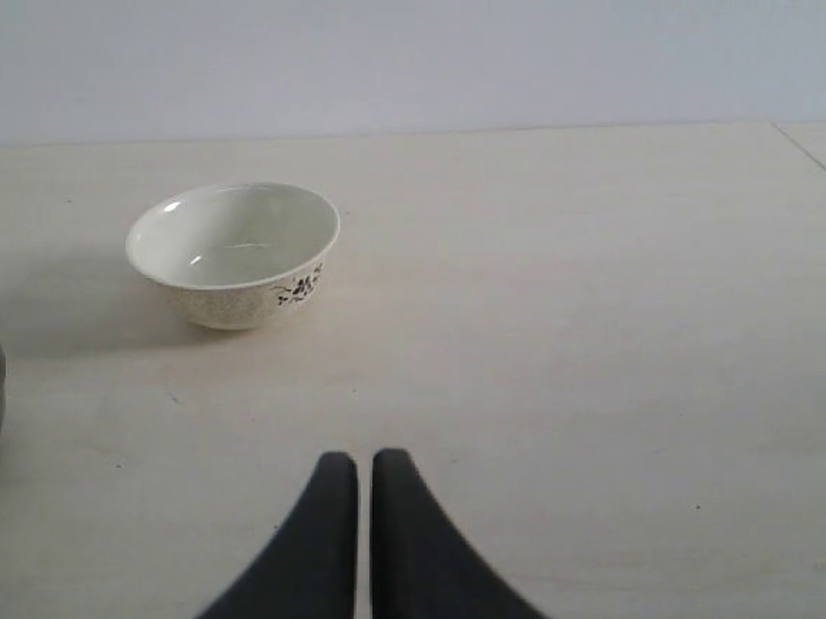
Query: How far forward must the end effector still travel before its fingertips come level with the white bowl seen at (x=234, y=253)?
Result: Roughly 35.7 centimetres.
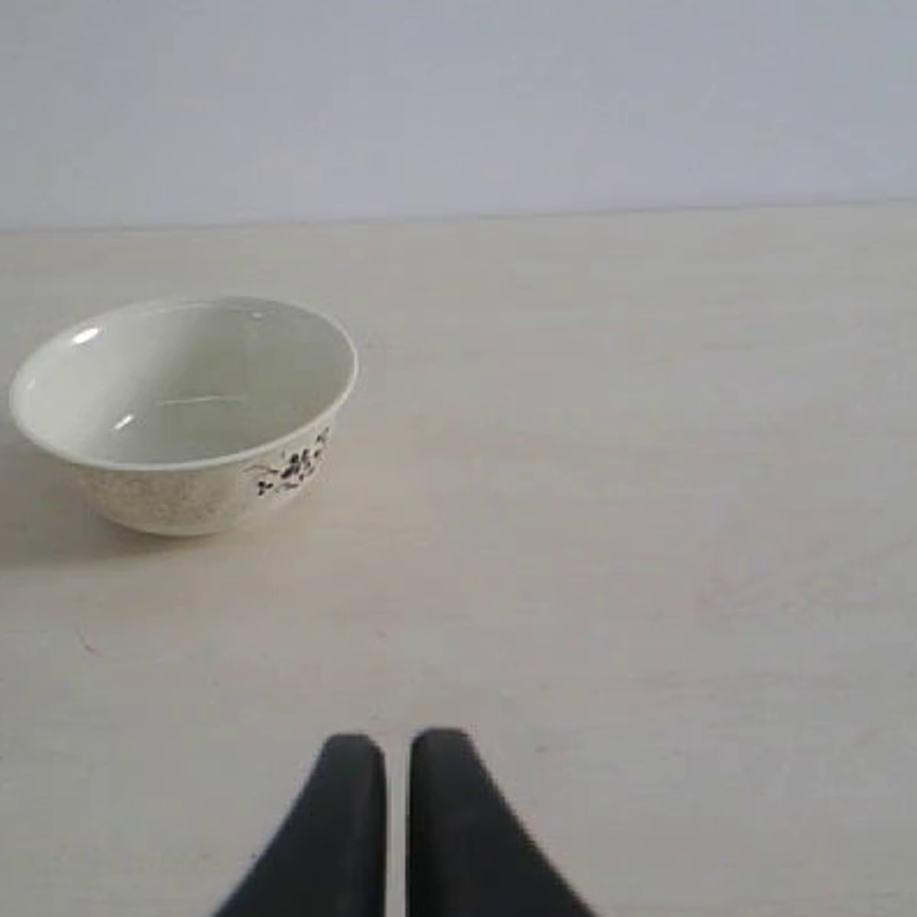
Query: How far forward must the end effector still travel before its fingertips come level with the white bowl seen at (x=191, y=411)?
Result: Roughly 35.7 centimetres.
